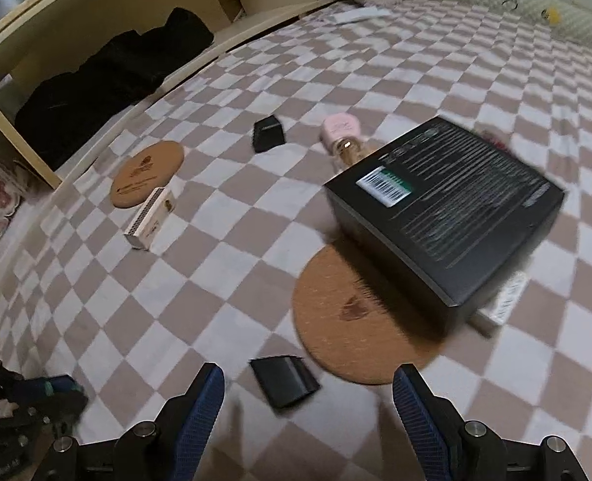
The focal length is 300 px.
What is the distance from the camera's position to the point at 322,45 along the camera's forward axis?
40.2 centimetres

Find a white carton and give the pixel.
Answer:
[503,303]

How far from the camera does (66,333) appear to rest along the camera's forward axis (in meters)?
0.203

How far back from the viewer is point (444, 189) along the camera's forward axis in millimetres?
136

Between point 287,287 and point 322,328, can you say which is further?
point 287,287

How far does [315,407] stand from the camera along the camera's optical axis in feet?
0.462

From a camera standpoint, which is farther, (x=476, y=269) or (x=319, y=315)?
(x=319, y=315)

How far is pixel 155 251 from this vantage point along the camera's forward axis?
0.757ft

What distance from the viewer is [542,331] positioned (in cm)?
12.9

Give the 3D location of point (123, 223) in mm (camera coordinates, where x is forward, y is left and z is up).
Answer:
(264, 169, 22)

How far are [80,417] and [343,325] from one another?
0.206 meters

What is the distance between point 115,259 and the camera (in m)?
0.238

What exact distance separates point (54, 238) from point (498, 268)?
17.14 inches

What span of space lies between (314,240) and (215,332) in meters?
0.089

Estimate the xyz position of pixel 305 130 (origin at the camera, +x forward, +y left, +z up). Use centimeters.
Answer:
(28.0, -0.8, 10.7)

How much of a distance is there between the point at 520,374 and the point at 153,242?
0.278 m

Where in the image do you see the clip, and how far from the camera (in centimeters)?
[284,383], 13.4 centimeters

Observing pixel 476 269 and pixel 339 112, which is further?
pixel 339 112

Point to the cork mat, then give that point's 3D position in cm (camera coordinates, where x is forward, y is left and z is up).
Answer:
[351,325], at (15.9, -3.1, -4.6)

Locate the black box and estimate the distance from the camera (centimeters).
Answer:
(445, 207), 13.0 centimeters

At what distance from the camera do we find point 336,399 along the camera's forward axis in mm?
141
